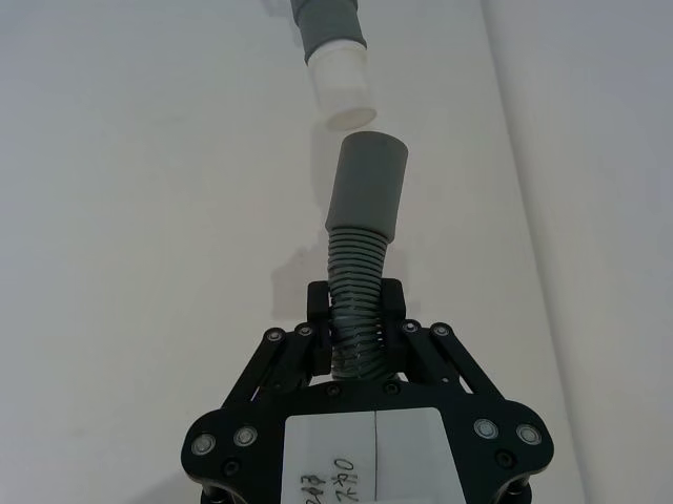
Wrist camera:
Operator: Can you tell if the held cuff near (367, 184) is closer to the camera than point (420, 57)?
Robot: yes
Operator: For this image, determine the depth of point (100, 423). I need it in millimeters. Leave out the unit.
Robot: 215
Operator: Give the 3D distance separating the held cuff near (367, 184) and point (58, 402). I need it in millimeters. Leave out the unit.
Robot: 195
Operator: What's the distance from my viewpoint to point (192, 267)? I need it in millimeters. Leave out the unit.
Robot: 243
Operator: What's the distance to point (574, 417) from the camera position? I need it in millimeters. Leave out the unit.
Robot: 293
